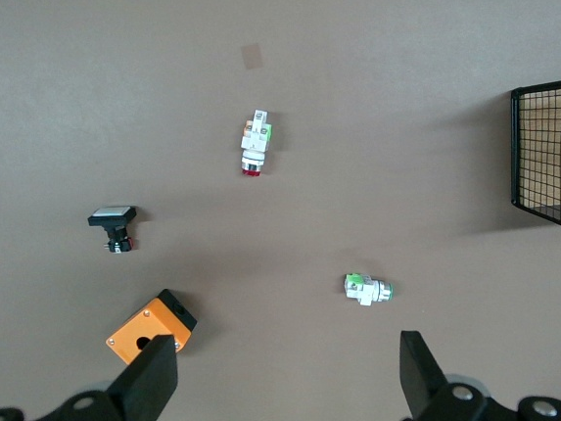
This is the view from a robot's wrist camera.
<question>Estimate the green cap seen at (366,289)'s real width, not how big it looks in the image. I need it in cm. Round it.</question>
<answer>4 cm.</answer>
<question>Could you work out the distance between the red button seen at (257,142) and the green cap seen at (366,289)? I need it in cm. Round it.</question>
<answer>24 cm.</answer>
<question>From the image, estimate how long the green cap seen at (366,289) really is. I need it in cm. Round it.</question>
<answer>7 cm.</answer>
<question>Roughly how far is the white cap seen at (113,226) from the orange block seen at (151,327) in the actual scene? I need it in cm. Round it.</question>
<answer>14 cm.</answer>
